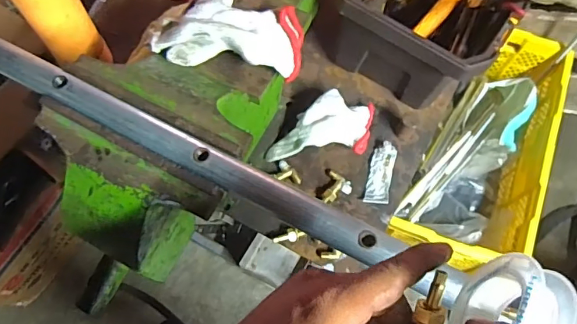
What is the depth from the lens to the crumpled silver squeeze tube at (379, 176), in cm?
65.7
